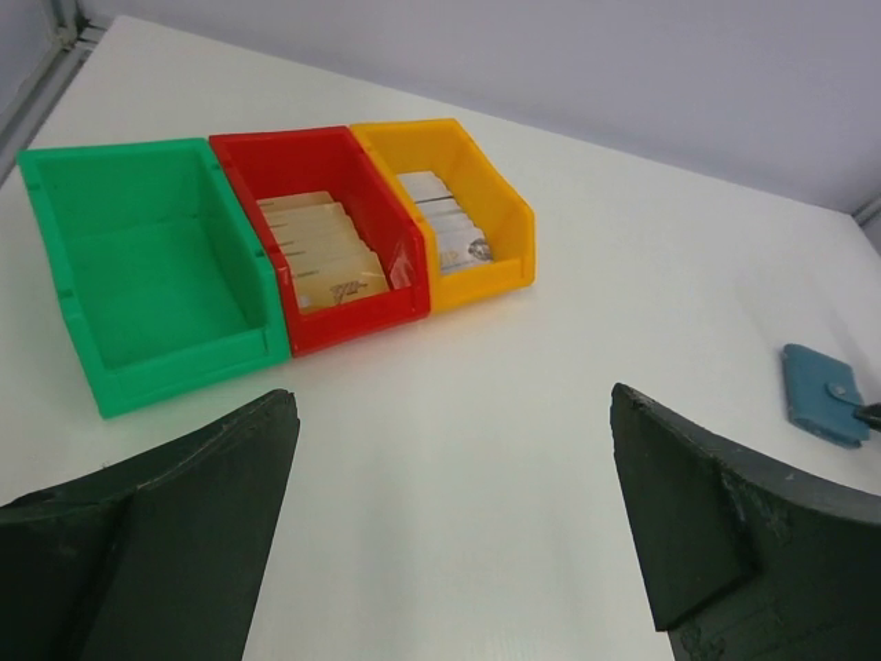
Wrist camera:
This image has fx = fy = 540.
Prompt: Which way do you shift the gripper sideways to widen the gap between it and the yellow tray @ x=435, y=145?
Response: right

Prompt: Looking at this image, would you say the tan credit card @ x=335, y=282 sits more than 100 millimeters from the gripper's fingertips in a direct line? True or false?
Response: true

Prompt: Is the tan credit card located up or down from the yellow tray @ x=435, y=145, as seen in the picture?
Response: down

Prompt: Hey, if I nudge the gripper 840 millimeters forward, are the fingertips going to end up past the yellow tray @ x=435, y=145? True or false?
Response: true

